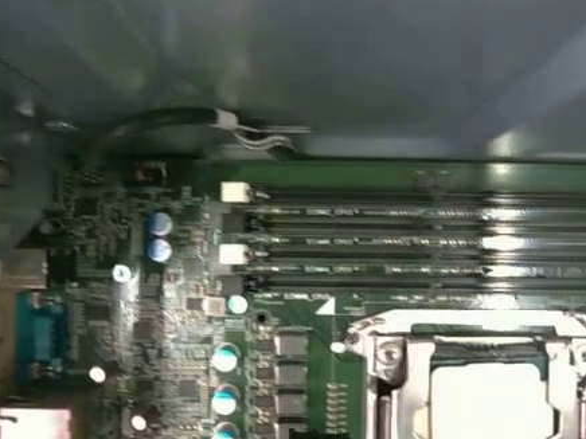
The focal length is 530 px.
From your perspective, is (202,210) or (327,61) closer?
(327,61)

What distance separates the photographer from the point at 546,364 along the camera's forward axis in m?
0.185

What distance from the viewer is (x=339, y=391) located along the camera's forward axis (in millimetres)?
191

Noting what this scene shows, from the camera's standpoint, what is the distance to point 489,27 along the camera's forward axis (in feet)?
0.285

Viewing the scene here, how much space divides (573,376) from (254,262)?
12.0 centimetres

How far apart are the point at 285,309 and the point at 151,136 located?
0.076 meters

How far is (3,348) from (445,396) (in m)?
0.150

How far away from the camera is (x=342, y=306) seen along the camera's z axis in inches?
7.56

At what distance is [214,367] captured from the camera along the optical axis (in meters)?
0.190

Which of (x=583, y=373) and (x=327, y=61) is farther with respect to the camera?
(x=583, y=373)

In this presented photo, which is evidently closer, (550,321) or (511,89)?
(511,89)

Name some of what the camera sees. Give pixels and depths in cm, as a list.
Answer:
- cpu (491, 424): 18.2 cm

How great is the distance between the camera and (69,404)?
0.164 meters

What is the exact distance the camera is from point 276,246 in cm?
19.0

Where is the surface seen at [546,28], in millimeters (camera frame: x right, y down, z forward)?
(40, -30, 86)

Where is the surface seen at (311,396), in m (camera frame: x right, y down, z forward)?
(0.007, 0.065, 0.191)

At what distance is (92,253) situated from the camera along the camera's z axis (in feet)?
0.631
